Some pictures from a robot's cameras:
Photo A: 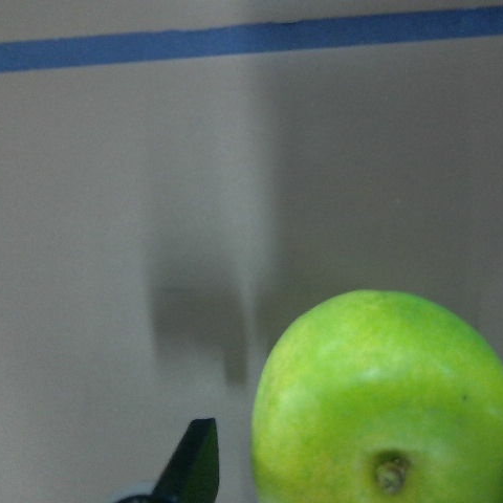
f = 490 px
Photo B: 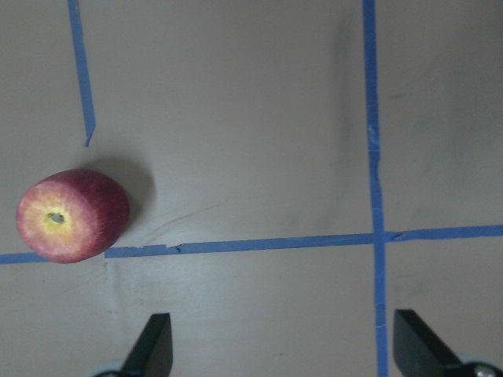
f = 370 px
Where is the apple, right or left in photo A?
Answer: right
